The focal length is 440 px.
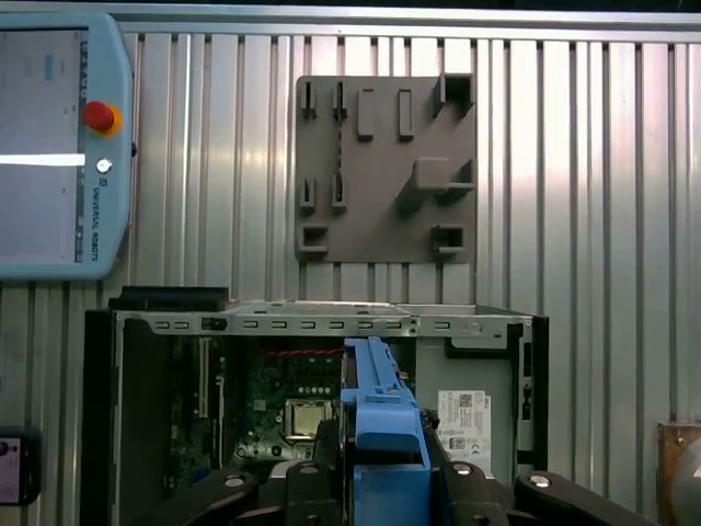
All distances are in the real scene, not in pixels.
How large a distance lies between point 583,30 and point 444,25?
16.7 cm

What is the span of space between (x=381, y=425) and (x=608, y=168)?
512 millimetres

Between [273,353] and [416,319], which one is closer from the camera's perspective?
[416,319]

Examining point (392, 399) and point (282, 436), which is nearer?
point (392, 399)

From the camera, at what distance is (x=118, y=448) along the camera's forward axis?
13.18 inches

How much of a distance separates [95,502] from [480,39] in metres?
0.602

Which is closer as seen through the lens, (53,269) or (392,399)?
(392,399)

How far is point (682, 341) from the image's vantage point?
50.9 cm

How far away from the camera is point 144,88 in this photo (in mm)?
508

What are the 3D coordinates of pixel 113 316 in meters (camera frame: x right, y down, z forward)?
(-0.182, 0.036, 0.334)

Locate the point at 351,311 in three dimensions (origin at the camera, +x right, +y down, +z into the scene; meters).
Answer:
(0.002, 0.037, 0.376)

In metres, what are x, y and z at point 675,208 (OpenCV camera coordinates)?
(0.389, -0.072, 0.512)

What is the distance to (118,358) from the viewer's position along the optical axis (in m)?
0.335

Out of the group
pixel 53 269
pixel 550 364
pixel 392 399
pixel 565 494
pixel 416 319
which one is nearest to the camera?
pixel 565 494

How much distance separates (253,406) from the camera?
19.09 inches

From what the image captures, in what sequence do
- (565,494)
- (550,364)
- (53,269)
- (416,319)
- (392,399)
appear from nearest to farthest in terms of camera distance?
(565,494), (392,399), (416,319), (53,269), (550,364)

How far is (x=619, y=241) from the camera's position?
510mm

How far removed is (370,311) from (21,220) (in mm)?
401

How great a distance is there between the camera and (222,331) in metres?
0.332

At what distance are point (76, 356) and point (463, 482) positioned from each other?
525 millimetres

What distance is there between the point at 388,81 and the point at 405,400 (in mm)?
436

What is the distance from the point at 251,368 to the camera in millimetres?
486

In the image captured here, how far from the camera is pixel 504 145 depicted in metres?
0.511
